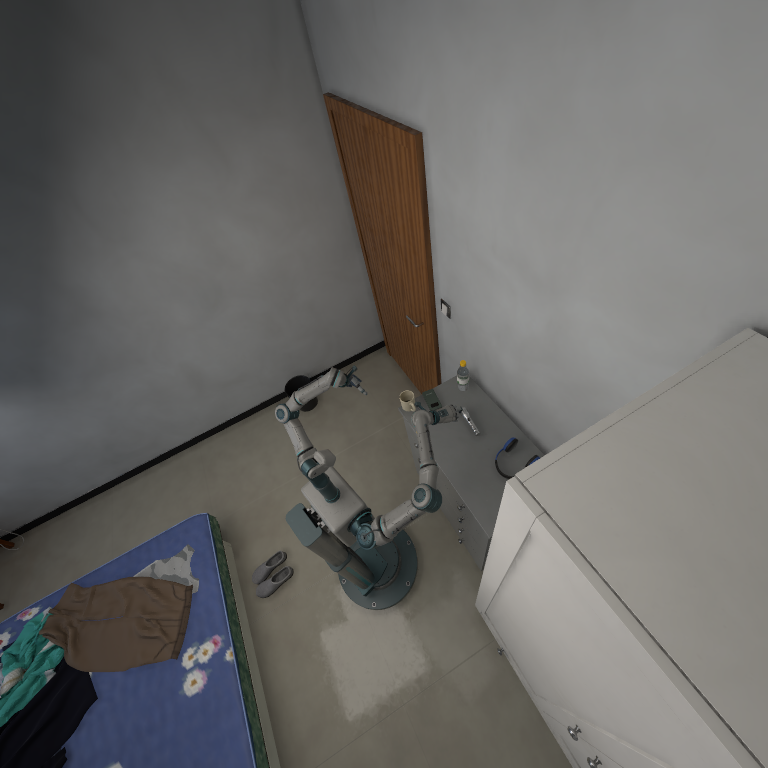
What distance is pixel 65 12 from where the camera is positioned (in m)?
1.421

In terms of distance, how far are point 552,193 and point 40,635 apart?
3419 mm

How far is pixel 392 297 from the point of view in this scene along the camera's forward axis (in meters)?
2.565

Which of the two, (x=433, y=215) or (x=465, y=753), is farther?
(x=465, y=753)

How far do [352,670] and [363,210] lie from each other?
2780mm

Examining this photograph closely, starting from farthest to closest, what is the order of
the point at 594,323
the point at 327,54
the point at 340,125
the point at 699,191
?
the point at 340,125 → the point at 327,54 → the point at 594,323 → the point at 699,191

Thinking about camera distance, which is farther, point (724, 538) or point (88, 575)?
point (88, 575)

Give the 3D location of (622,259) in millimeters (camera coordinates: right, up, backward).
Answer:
(583, 304, -867)

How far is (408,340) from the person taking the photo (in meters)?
2.725

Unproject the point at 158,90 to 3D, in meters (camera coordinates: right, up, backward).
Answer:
(-1.072, 1.395, -1.684)

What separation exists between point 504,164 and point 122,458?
3.475 metres

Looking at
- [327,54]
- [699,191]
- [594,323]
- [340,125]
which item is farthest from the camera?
[340,125]

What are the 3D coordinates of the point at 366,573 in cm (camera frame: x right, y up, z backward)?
(-10.0, -108.2, -202.4)

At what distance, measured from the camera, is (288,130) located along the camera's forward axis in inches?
79.87

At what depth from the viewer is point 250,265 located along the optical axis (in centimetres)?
243.5

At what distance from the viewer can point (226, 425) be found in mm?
3301

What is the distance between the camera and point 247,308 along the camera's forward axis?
2635mm

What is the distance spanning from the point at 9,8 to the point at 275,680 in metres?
3.385

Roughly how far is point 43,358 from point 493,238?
271.3 cm

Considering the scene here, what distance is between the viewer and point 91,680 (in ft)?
6.462

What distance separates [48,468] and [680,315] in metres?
3.878

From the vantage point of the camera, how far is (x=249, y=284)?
8.270 ft

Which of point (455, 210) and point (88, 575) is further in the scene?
point (88, 575)
